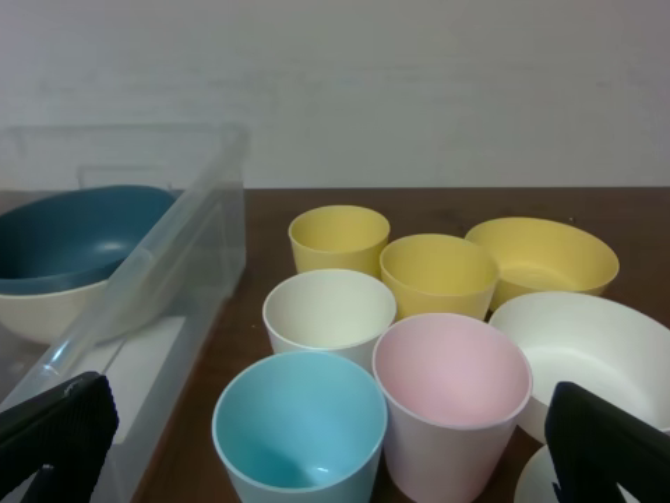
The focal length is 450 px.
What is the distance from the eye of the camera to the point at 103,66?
552mm

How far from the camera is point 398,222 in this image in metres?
0.53

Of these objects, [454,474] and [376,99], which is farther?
[376,99]

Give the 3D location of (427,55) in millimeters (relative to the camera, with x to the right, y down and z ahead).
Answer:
(108, -230, 531)

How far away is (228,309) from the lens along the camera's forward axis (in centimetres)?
40.0

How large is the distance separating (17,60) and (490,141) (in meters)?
0.61

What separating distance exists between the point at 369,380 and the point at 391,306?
0.224ft

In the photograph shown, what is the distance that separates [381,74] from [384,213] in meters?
0.17

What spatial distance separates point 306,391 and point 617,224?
1.449ft

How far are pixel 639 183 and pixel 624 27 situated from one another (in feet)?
0.66

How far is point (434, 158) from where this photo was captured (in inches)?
23.42

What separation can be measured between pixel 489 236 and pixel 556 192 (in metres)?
0.22

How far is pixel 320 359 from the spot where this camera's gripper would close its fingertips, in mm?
137

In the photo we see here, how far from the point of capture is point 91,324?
17.7 centimetres

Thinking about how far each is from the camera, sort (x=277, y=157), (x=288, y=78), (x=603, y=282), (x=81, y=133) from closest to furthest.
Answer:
(x=603, y=282), (x=81, y=133), (x=288, y=78), (x=277, y=157)

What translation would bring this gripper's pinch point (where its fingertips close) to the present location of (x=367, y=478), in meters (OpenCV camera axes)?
(0.016, 0.060, 0.094)

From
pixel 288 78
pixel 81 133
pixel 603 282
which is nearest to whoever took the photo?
pixel 603 282

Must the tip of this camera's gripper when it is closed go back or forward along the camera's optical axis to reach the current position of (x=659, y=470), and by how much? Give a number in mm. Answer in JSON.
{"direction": "back", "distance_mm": 27}

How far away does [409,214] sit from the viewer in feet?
1.80

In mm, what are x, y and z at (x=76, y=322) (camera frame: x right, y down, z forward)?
(-103, 28, 176)

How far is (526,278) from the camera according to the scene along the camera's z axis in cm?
42.2

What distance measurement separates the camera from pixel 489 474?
227 mm

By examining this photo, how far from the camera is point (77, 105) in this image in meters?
0.58

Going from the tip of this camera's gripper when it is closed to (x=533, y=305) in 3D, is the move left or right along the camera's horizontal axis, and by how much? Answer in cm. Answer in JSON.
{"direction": "right", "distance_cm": 14.5}

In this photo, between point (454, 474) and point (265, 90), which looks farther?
point (265, 90)

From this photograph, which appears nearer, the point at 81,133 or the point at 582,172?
the point at 81,133

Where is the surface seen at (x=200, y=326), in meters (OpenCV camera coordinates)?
(-0.104, 0.058, 0.347)
